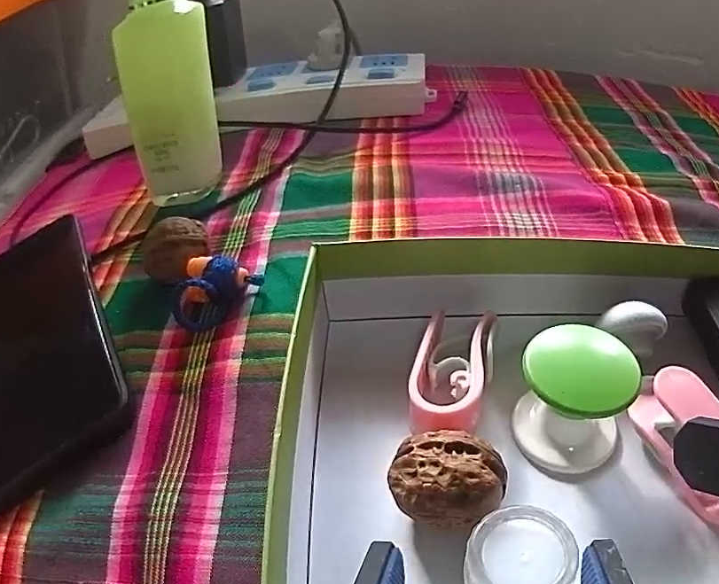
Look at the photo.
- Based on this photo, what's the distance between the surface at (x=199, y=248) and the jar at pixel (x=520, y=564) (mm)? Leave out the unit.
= 176
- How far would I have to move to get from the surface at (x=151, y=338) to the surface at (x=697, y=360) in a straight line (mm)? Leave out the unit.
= 211
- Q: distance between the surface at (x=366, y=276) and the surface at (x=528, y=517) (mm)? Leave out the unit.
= 101
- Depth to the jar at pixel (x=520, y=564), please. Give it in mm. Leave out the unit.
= 109
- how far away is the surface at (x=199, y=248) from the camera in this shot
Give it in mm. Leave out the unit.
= 225
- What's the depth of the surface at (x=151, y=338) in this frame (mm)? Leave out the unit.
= 211
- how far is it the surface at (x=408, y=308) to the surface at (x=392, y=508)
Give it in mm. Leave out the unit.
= 77
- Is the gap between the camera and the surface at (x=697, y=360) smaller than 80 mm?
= no
